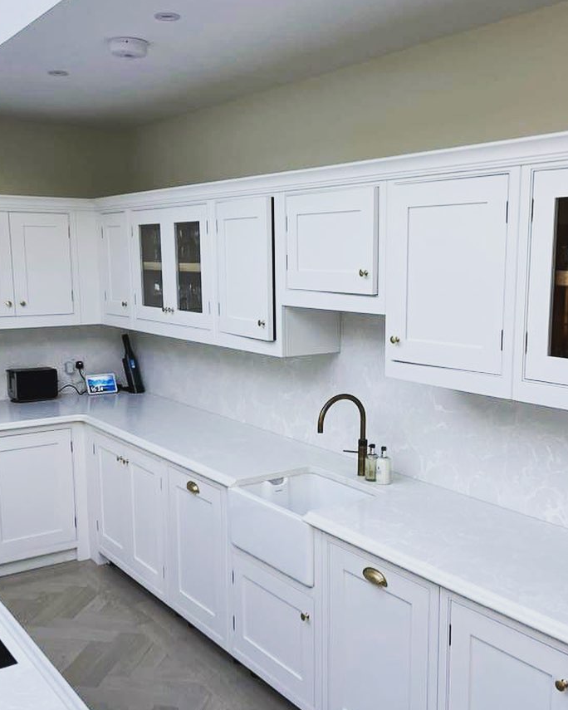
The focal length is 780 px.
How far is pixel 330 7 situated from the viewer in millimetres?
2538

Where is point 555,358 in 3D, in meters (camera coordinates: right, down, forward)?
(0.73, 0.01, 2.08)

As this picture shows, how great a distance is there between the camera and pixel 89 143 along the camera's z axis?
502 centimetres

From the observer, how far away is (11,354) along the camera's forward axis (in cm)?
481

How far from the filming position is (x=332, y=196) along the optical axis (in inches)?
111

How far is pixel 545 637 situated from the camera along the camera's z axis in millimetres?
1861

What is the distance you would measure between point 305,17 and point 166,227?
1.51m

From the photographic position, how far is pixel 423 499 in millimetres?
2788

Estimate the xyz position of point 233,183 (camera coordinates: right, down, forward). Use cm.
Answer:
(-21, -72, 333)

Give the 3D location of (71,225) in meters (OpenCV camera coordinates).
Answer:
(-1.22, -0.74, 4.61)

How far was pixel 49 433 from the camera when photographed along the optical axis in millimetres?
4341

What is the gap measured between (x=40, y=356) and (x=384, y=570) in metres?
3.22

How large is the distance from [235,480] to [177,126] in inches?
93.2

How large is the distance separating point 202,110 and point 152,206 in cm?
67

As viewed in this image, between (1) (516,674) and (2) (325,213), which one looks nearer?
(1) (516,674)

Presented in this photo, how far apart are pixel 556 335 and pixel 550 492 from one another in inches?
26.8

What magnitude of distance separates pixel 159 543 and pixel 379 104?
2215mm

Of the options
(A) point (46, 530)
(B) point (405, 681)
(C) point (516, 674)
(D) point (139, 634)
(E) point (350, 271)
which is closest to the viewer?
(C) point (516, 674)

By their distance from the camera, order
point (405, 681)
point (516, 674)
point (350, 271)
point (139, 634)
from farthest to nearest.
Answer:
point (139, 634) > point (350, 271) > point (405, 681) > point (516, 674)

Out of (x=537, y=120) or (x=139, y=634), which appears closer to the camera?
(x=537, y=120)

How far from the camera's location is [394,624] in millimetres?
2329

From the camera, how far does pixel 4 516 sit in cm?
427

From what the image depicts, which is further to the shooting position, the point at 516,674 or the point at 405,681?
the point at 405,681
